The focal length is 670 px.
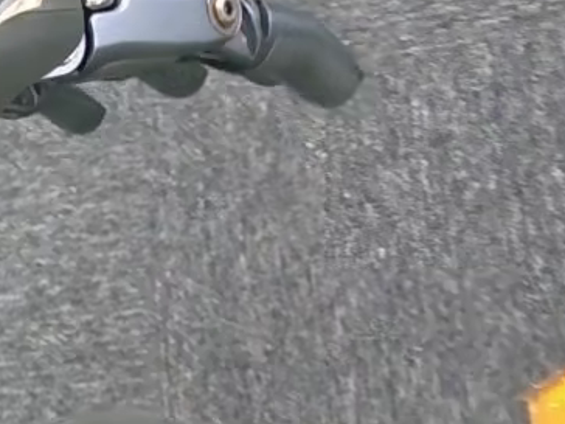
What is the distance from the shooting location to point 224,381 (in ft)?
1.24

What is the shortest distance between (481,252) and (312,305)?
0.319 ft

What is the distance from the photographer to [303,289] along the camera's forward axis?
0.39 meters

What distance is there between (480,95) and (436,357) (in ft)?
0.50

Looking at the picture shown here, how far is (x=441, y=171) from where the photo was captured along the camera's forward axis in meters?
0.40

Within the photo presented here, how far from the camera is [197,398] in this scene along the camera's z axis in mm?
375

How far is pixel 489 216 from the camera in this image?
0.39m

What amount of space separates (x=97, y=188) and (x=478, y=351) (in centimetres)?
24.1

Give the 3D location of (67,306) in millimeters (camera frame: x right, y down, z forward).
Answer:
(-131, 58, 394)

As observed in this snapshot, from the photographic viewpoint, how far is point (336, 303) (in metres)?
0.38

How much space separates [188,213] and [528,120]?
201 millimetres

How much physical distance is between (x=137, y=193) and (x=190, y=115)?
2.29 inches

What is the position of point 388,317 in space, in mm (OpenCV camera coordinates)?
(58, 59, 380)

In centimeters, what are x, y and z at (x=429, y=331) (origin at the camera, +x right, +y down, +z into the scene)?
(7.9, 6.6, 37.7)

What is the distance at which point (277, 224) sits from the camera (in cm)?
39.7

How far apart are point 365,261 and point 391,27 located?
0.14 meters

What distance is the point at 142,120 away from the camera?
41.7cm

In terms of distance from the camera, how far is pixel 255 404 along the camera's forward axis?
373 mm
